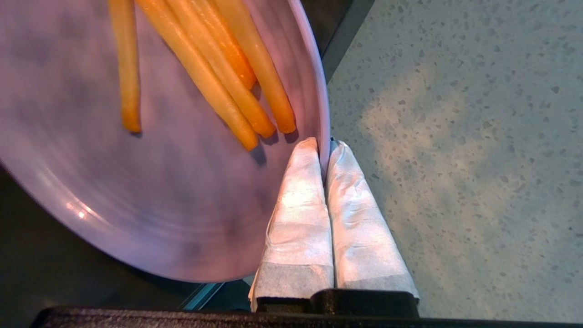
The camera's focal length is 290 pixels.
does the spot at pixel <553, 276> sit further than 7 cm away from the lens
yes

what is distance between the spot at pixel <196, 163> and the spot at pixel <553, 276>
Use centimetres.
23.1

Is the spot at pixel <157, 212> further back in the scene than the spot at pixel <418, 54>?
yes

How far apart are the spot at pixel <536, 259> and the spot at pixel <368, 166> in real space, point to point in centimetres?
11.6

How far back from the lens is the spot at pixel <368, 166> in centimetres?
20.3

